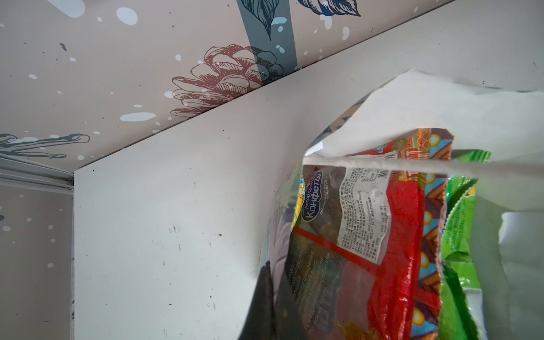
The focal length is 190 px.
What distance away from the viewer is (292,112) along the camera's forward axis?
405 millimetres

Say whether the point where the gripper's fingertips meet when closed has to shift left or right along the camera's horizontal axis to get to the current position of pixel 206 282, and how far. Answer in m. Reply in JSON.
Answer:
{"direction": "left", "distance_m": 0.115}

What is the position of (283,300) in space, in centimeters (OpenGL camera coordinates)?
(0.5, -4.6, -7.0)

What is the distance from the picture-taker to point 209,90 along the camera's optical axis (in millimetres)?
420

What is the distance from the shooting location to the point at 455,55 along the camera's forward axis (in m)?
0.374

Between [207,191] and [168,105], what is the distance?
7.79 inches

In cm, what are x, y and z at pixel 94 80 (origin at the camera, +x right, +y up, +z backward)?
(-29.8, 13.5, -32.3)

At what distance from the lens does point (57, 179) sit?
464 millimetres

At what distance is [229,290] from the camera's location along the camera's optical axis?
0.336m

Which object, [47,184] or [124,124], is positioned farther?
[47,184]

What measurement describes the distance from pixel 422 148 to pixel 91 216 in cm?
59.9

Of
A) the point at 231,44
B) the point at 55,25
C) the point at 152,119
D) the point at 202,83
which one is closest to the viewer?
the point at 55,25

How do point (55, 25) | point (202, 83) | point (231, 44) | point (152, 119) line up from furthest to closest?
point (152, 119) > point (202, 83) > point (231, 44) > point (55, 25)

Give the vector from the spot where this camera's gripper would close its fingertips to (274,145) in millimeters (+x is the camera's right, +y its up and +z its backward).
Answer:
(9, 90, -298)

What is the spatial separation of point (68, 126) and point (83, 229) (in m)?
0.210

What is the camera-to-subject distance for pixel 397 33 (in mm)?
410

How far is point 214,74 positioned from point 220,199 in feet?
0.781

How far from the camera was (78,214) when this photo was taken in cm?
43.3

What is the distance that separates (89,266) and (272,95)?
0.510m

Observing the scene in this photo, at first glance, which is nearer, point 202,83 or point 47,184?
point 202,83

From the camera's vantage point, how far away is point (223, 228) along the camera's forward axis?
1.201 feet

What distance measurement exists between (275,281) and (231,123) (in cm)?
37.9

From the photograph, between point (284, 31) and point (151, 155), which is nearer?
point (284, 31)

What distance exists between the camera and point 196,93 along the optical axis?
1.366ft

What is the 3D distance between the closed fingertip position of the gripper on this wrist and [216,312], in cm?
31.5

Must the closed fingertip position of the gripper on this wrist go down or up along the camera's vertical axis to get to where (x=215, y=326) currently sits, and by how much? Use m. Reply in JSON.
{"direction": "down", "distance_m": 0.205}

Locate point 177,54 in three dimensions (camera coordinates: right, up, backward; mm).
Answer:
(-164, 182, -335)
